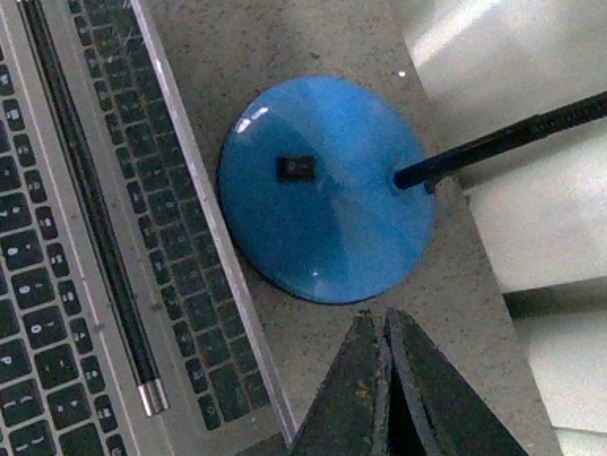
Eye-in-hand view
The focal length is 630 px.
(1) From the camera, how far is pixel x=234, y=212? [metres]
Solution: 0.342 metres
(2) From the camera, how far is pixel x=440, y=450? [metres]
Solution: 0.072 metres
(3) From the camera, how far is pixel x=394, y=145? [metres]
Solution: 0.379 metres
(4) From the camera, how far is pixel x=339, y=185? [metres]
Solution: 0.355 metres
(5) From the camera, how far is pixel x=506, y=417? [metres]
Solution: 0.398 metres
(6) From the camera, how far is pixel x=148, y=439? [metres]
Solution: 0.301 metres
